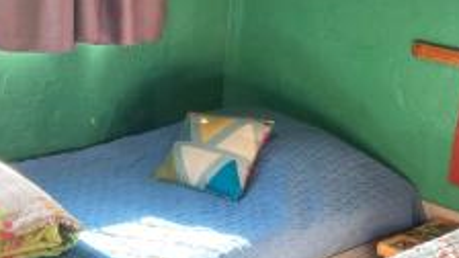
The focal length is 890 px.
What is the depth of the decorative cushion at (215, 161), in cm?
288.3
